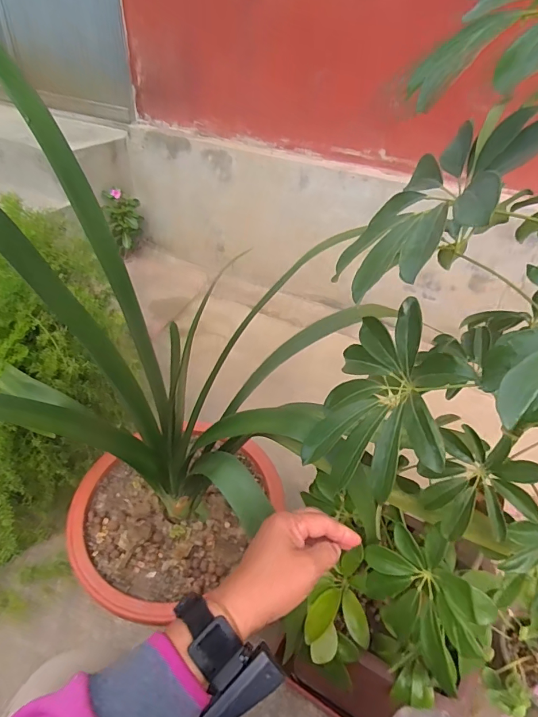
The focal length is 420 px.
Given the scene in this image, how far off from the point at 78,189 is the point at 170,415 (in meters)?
0.306

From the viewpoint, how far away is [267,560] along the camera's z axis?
14.05 inches

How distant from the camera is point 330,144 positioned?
134.1 cm

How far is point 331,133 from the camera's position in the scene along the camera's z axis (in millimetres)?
1317

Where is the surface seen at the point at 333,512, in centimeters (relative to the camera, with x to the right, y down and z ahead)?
(7.9, 18.9, 51.4)

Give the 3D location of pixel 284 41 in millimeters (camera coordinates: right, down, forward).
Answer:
(44, -920, 1215)

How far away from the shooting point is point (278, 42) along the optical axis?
1.227 m

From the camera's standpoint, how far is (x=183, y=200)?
156.7 centimetres

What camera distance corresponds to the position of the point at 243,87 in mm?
1355

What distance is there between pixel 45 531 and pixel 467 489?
85.3 cm

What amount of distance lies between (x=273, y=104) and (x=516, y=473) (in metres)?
1.341

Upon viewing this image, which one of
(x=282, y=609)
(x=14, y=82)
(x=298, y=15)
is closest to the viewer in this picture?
(x=282, y=609)

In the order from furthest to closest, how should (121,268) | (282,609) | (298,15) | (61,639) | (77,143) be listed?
(77,143), (298,15), (61,639), (121,268), (282,609)

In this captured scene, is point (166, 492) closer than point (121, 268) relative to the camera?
No

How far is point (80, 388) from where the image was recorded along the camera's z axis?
33.42 inches

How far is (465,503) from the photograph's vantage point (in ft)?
1.223

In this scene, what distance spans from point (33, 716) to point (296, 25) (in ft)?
4.908

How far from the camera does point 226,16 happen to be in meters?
1.283

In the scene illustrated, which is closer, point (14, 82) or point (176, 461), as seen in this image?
point (14, 82)

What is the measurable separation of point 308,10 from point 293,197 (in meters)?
0.482

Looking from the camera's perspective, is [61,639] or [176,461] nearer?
[176,461]

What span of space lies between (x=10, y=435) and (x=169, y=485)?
31.7 cm

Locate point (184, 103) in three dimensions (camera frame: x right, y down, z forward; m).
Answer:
(-0.296, -0.897, 1.470)
